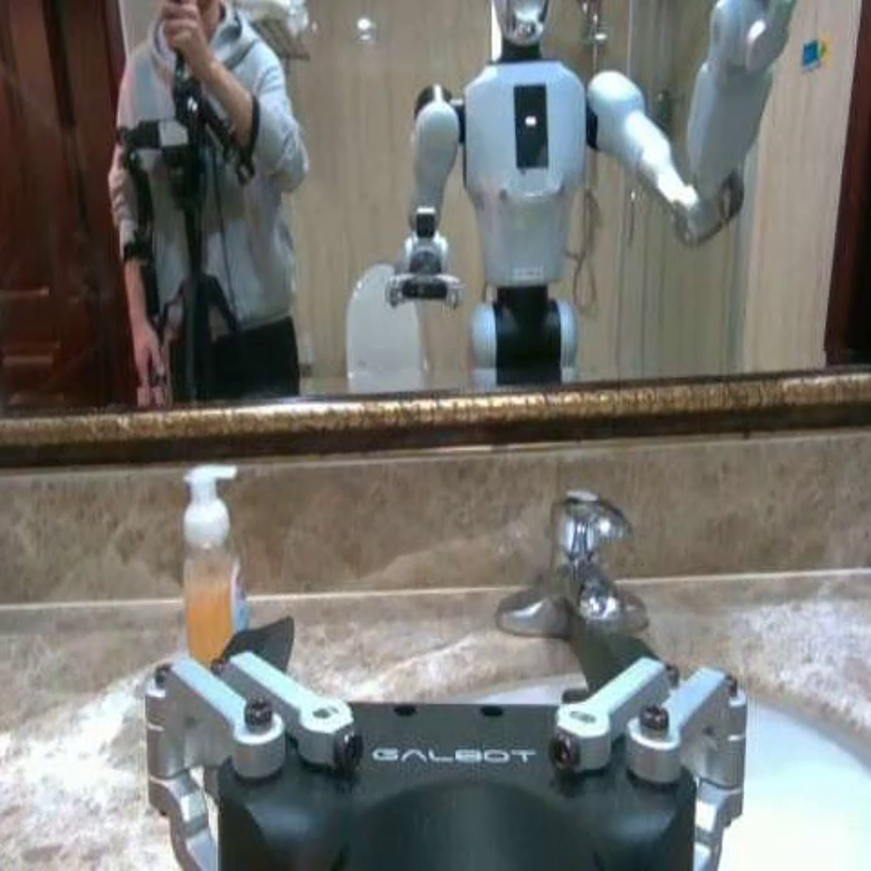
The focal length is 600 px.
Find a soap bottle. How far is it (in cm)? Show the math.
Position in the image: (209, 572)
Edges: (184, 566), (238, 563)
Apparent size = √((238 − 184)² + (566 − 563)²) = 54 px
Real size ≈ 4.3 cm
Distance from the camera = focal length × real size / apparent size = 600 × 4.3 / 54 = 47.8 cm
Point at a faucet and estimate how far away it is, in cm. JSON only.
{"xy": [579, 572], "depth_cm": 49.8}
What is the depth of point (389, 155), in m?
2.59
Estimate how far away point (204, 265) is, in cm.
142.7
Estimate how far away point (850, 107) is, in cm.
153.8
